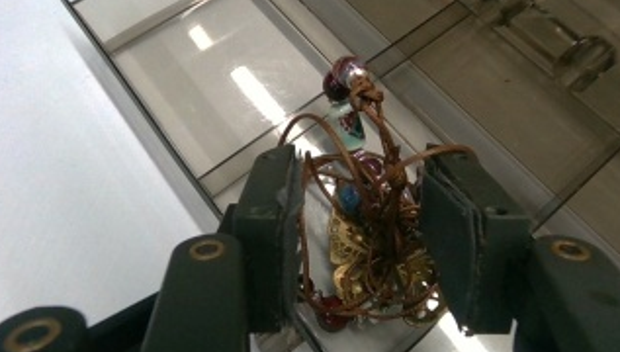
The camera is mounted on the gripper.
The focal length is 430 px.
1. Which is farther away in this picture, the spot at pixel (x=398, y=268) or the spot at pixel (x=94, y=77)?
The spot at pixel (x=94, y=77)
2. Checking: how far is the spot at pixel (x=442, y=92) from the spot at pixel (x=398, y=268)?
7.5 centimeters
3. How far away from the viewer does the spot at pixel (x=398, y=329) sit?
12.9 centimeters
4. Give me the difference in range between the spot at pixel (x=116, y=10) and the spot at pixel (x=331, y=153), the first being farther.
2.3 centimeters
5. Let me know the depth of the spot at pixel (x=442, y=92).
15.8 centimeters
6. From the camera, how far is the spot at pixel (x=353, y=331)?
12.9 centimeters
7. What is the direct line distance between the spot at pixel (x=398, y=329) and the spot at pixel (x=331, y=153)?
6.0 centimeters
